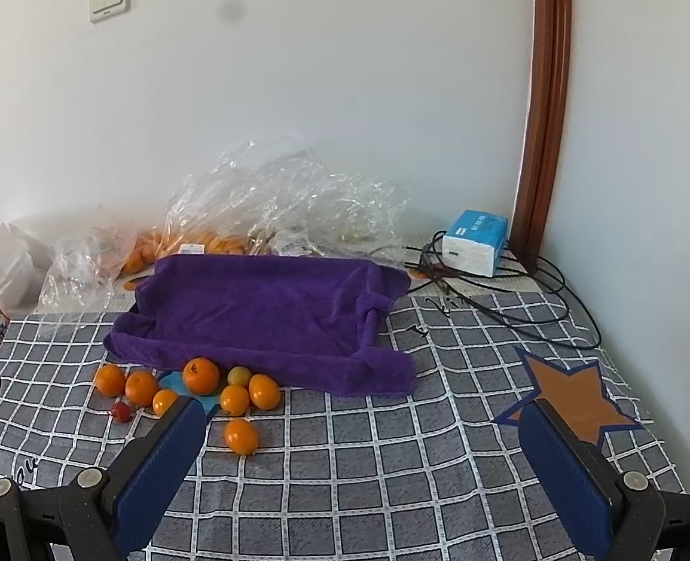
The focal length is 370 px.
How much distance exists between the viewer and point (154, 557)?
21.1 centimetres

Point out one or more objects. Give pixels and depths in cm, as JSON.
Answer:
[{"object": "purple towel-lined tray", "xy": [266, 311], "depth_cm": 48.6}, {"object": "small red fruit", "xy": [120, 412], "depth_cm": 32.5}]

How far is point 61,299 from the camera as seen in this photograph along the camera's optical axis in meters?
0.473

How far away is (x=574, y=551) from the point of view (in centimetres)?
19.9

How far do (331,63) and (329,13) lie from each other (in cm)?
9.4

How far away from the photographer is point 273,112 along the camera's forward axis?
58.1 centimetres

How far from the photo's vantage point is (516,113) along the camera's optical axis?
0.595 meters

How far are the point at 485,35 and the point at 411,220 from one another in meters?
0.391

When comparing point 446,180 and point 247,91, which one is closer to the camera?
point 247,91

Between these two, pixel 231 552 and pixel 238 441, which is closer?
pixel 231 552

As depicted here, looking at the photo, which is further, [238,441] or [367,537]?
[238,441]

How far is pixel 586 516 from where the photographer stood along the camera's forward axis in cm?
5.6

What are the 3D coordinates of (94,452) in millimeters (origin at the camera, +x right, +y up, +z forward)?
(-266, -176, 290)

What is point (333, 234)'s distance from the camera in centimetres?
61.1

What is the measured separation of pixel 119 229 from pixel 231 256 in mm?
258

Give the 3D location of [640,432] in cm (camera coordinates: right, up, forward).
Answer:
(33.7, -17.1, 29.3)

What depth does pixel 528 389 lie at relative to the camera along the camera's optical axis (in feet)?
1.191

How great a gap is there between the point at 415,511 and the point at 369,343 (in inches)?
7.34
